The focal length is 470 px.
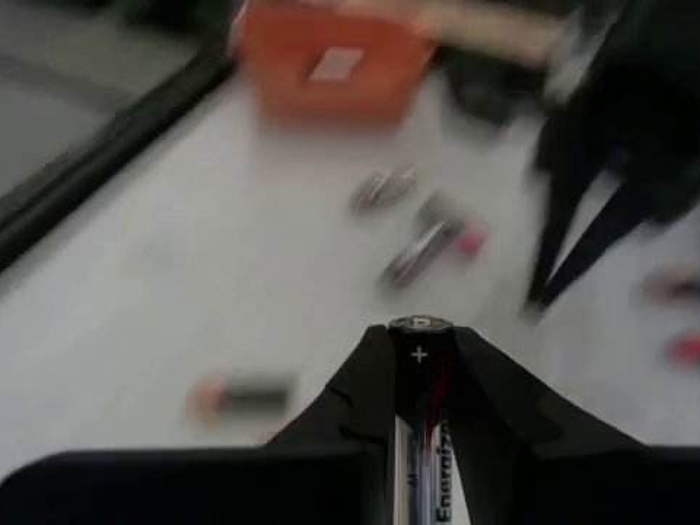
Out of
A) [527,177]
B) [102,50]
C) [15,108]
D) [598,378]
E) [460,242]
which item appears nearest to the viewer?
[598,378]

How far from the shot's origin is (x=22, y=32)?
2.150m

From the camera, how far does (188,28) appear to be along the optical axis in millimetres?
2154

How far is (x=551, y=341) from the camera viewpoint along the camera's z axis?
0.273 meters

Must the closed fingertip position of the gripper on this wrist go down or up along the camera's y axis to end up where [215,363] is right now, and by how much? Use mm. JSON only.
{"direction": "down", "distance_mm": 34}

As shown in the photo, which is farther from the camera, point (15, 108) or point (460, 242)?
point (15, 108)

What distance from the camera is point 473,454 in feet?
0.254

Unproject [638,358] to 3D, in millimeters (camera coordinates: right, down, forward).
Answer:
(170, 57, 268)

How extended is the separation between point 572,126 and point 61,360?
0.276m

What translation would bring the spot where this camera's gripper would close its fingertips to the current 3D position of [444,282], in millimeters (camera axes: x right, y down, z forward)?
(44, -7, 190)

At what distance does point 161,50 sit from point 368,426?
2.441 m

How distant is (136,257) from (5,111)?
1.926 metres

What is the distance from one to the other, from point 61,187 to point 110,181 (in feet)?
0.103

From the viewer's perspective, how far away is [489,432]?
0.229 ft

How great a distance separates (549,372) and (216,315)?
0.192m

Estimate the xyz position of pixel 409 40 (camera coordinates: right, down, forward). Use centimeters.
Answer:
(5.3, -19.9, 42.1)

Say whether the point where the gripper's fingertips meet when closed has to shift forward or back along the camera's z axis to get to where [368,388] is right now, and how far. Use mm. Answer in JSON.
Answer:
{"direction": "back", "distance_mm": 35}

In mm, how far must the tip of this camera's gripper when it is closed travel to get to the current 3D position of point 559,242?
132

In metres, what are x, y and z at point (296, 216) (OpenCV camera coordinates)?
(-0.036, -0.032, 0.330)

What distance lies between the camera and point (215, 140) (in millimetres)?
379

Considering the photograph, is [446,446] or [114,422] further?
[114,422]

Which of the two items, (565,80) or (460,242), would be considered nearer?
(460,242)

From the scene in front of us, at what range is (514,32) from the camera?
0.527 meters

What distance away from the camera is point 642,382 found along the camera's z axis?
0.258 m

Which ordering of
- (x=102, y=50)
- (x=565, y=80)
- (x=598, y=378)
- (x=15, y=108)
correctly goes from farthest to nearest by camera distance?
(x=102, y=50) > (x=15, y=108) > (x=565, y=80) > (x=598, y=378)

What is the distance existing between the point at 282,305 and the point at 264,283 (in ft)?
0.065

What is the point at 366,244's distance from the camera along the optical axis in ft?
1.040
